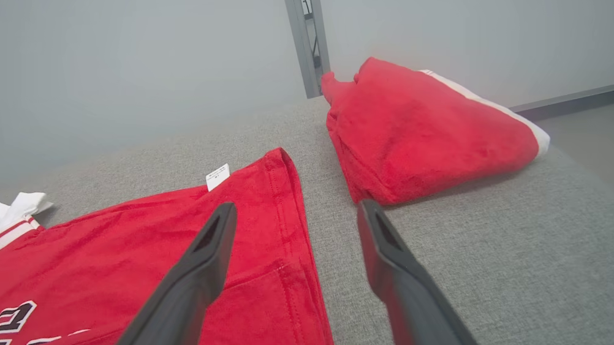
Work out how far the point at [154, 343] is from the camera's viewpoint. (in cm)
Approx. 6.0 centimeters.

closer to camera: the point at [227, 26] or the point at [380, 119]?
The point at [380, 119].

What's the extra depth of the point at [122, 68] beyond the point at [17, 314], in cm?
Approx. 43.4 centimeters.

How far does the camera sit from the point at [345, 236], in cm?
Approx. 22.5 centimeters.

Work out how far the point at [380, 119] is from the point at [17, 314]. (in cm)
Approx. 32.4 centimeters.

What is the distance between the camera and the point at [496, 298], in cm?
Approx. 17.6 centimeters.

